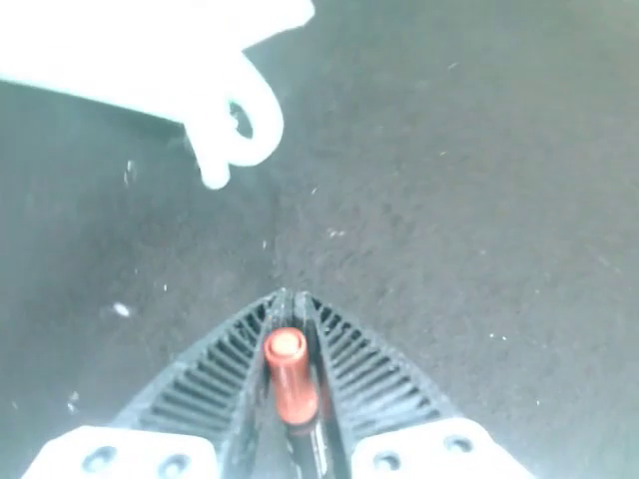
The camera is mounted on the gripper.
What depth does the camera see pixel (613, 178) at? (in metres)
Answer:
~0.258 metres
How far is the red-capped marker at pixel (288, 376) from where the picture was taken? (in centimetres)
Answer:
~11.3 centimetres
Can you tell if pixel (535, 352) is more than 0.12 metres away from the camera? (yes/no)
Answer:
yes
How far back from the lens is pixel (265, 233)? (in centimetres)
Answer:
~21.6 centimetres
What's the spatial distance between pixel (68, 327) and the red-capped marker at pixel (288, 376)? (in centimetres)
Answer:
~12.9 centimetres
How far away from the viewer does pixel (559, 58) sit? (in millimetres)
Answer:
~264 millimetres
